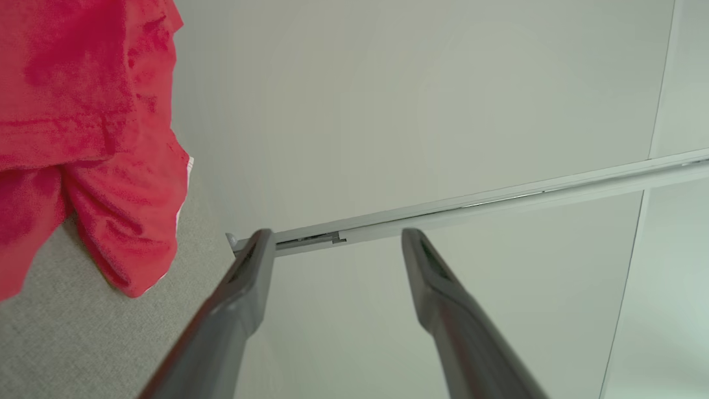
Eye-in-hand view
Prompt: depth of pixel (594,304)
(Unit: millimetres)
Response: In camera coordinates, pixel (594,304) has a depth of 882 mm.

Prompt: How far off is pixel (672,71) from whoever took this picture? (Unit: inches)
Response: The camera sees pixel (672,71) at a depth of 26 in.

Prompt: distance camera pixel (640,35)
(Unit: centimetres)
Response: Looking through the camera, pixel (640,35) is about 64 cm away.

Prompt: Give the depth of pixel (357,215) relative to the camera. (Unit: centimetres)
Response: From the viewpoint of this photo, pixel (357,215) is 75 cm away.

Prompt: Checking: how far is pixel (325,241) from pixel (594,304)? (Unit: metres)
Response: The actual distance between pixel (325,241) and pixel (594,304) is close to 0.78 m.

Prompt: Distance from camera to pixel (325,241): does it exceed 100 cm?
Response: no

